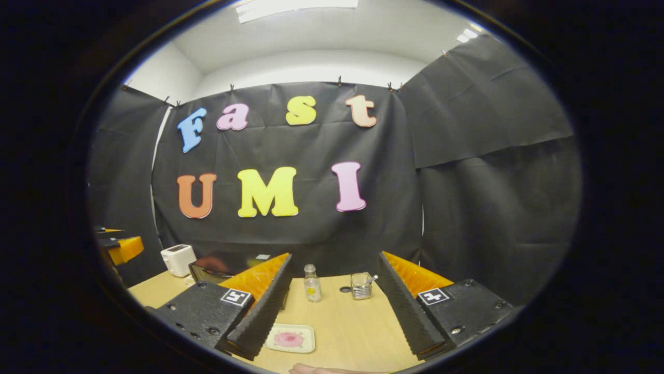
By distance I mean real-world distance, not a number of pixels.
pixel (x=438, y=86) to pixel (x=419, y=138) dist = 17.3 inches
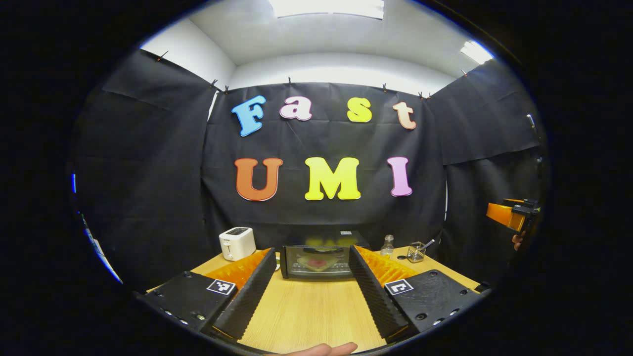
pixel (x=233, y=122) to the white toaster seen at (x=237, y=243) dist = 37.6 inches
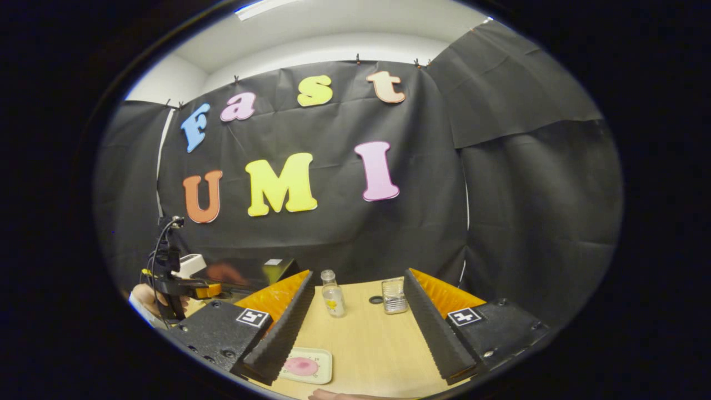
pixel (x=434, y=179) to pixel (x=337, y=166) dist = 19.3 inches
